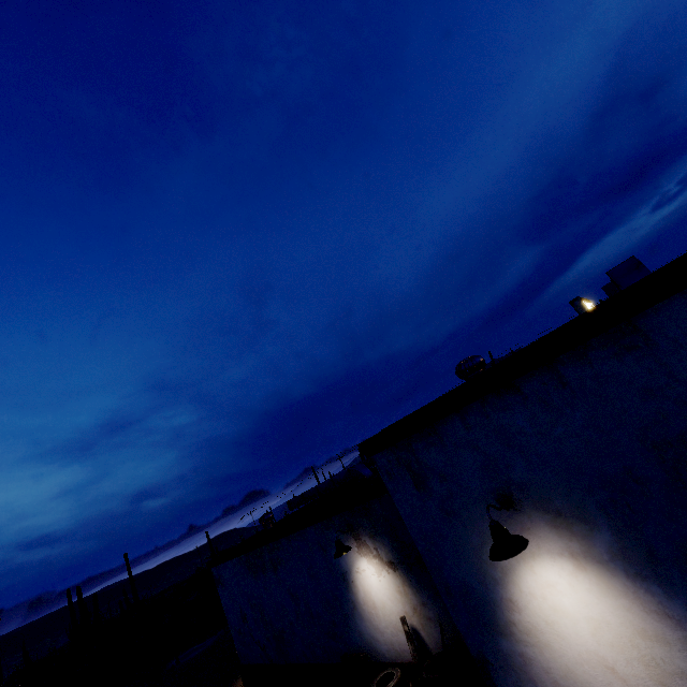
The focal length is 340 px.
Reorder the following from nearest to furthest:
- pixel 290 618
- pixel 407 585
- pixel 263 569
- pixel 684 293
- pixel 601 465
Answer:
pixel 684 293, pixel 601 465, pixel 407 585, pixel 290 618, pixel 263 569

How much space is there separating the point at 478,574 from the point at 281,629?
337 inches

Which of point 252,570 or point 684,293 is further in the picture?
point 252,570

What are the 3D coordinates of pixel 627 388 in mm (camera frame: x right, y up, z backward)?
(2783, -437, -3367)

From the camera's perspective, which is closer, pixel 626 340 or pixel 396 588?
pixel 626 340

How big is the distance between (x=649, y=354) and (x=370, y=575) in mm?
7198

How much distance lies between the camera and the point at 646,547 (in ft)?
11.0

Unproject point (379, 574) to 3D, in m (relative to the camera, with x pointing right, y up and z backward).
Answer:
(0.79, -5.11, -7.58)

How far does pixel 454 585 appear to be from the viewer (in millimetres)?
4695

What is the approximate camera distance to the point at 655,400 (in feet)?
10.6

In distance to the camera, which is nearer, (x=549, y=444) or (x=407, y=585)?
(x=549, y=444)

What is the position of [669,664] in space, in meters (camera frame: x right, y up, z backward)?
(3.13, -3.09, -3.30)

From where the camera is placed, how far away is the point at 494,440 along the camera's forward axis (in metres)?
4.22

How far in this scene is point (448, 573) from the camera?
4746mm

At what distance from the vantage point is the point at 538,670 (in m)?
4.07

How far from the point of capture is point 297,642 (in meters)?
9.64

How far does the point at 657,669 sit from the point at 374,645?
626cm

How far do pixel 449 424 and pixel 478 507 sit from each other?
1.08 m

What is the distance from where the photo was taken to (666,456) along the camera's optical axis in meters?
3.22

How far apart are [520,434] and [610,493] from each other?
96 centimetres

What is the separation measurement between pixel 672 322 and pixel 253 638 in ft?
45.6

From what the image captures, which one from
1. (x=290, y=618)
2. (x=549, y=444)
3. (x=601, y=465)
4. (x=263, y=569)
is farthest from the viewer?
(x=263, y=569)

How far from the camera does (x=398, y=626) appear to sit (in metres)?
7.33
